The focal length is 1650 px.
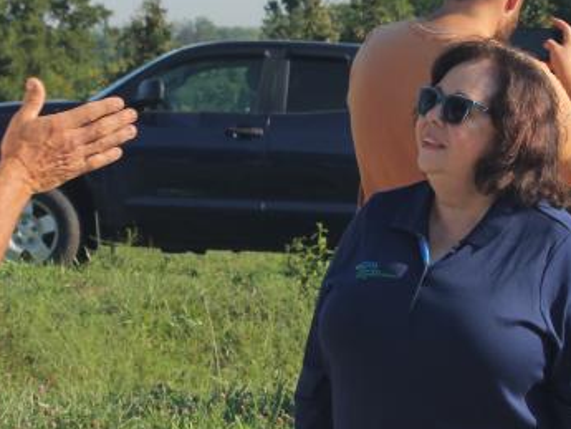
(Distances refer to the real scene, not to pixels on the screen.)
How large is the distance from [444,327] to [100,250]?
9.87 m

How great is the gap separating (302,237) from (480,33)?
8.74 m

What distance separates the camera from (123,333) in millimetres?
9724

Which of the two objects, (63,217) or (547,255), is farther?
(63,217)

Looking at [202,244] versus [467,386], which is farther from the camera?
[202,244]

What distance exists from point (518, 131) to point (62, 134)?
3.00 feet

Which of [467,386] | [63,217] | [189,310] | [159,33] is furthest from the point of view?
[159,33]

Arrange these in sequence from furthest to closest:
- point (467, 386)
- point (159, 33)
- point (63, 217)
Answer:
point (159, 33) > point (63, 217) > point (467, 386)

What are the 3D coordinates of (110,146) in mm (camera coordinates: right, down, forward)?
(-342, -133, 3241)

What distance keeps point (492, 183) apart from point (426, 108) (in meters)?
0.22

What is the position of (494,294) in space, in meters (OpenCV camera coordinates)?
(0.40, 0.15, 3.17)

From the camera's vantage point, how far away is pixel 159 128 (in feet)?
42.8

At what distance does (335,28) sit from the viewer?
30.4m

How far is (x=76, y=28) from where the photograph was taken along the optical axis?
6431cm

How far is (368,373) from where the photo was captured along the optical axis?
10.6ft

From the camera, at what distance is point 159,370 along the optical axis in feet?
30.7

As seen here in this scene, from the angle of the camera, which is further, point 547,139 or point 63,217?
point 63,217

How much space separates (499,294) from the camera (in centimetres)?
317

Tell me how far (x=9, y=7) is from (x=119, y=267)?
167 ft

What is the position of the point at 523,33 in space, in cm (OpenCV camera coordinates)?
(108, -82, 743)

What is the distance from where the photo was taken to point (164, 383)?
8.83 meters

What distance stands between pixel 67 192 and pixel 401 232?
9.87 meters

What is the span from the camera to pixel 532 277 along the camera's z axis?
3189 millimetres
